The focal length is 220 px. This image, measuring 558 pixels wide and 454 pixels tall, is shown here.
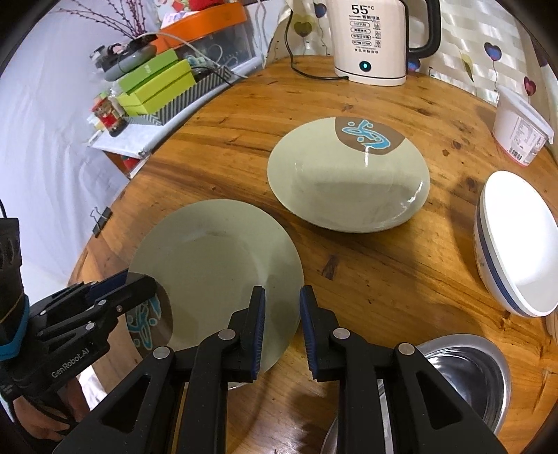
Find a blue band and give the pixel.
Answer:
[491, 268]

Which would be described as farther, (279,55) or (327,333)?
(279,55)

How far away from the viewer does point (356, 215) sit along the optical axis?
156 mm

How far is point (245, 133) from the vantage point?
0.26 metres

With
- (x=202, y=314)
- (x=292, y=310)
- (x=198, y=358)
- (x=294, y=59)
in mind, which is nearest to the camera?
(x=198, y=358)

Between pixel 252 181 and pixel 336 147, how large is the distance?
9.3 cm

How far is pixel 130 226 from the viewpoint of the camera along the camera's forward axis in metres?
0.23

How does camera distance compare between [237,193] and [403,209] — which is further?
[237,193]

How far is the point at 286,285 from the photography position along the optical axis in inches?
5.22

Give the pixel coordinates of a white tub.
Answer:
(520, 132)

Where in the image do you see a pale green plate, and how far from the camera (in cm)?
[216,251], 16.7 cm

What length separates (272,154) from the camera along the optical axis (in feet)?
0.65

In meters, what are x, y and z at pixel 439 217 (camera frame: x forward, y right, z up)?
(0.151, 0.142, 0.017)

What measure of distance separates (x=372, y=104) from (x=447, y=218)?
199 millimetres

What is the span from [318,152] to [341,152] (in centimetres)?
2.4

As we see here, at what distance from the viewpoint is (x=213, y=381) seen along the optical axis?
2.10 inches

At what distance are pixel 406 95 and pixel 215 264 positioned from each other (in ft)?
1.24

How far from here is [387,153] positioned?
0.18 m

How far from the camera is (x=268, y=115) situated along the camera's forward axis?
0.27 meters

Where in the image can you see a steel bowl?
(460, 377)

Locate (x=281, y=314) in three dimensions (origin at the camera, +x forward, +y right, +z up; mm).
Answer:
(125, 2, -47)
